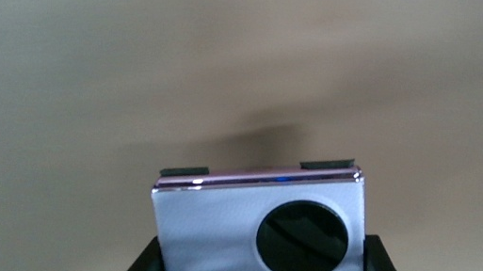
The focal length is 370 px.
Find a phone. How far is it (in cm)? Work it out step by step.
Position in the image: (262, 245)
Edges: (161, 248), (362, 244)
Apparent size = sqrt((362 - 161)**2 + (248 - 244)**2) = 201 px
Actual size ~ 7.3 cm
Depth = focal length * actual size / apparent size = 370 * 7.3 / 201 = 13.4 cm
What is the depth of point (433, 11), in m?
0.168
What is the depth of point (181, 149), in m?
0.180
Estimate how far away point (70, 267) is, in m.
0.199
